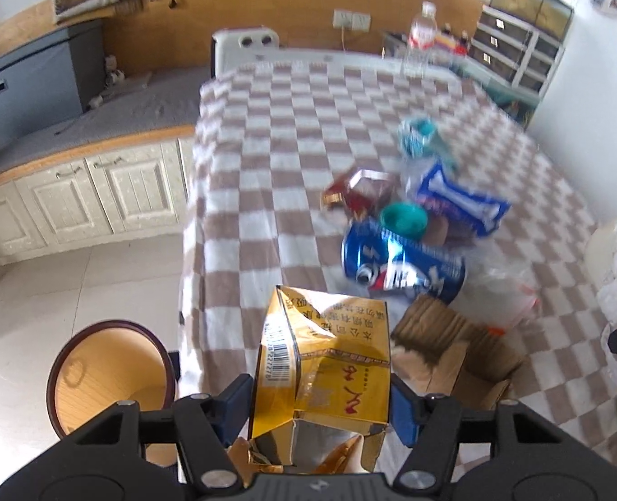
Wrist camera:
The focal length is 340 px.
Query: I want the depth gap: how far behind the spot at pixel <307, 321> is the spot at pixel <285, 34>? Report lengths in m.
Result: 1.137
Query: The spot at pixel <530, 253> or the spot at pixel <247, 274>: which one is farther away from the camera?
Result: spot at pixel <530, 253>
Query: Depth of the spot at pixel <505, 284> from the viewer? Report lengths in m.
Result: 0.278
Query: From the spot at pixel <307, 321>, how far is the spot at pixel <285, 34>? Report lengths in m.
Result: 1.520
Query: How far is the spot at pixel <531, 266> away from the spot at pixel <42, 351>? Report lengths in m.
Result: 1.410
